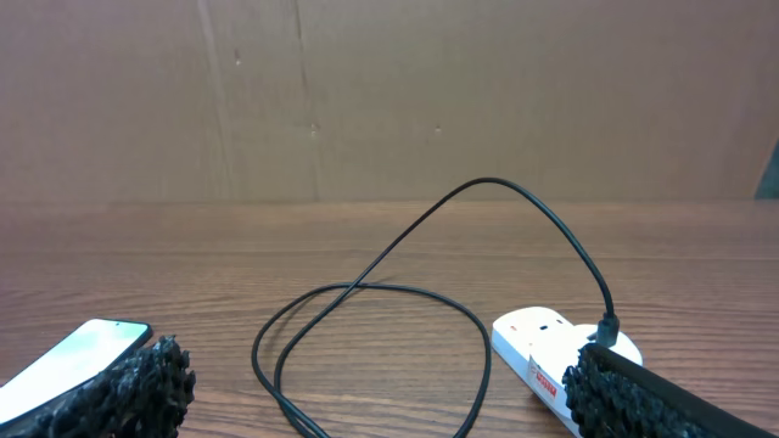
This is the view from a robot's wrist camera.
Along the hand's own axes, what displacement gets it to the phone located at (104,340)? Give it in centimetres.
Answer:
left by 26.2; down by 18.2; forward by 20.8
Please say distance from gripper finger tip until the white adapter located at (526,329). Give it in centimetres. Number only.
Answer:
26.3
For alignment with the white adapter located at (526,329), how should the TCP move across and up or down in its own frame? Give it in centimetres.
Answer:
right by 11.4; down by 14.7
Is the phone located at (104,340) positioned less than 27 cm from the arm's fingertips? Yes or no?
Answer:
No
